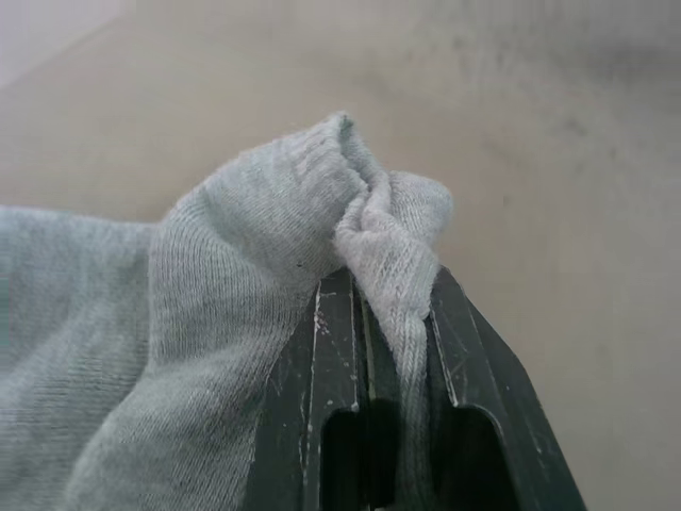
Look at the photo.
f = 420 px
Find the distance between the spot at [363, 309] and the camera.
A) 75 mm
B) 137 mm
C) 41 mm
A
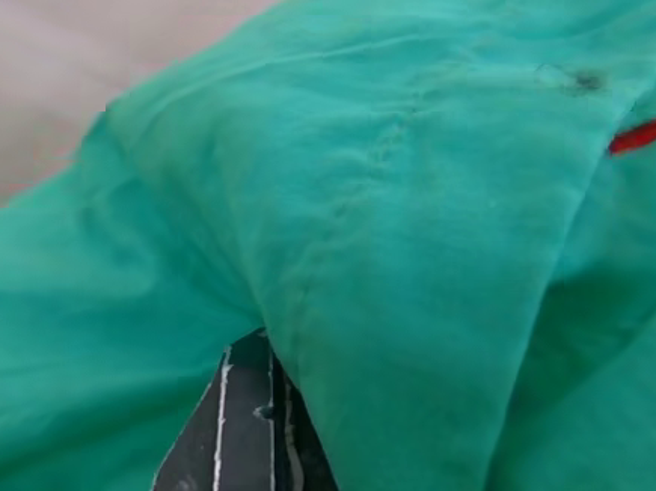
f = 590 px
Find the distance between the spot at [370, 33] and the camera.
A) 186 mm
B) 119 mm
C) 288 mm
B
